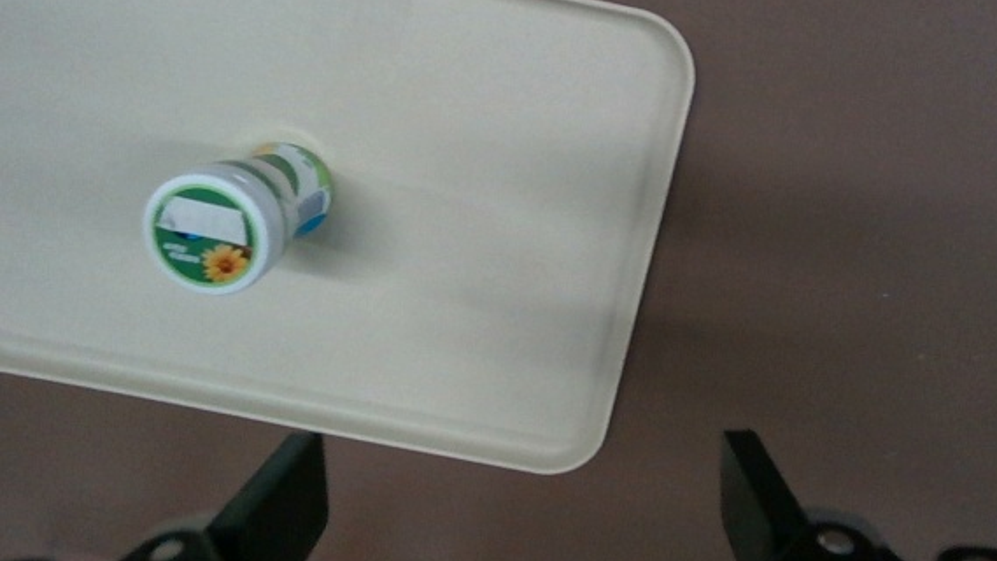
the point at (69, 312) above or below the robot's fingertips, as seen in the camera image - above
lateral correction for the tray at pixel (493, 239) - 0.033 meters to the left
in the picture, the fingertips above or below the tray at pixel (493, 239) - below
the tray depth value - 0.372 meters
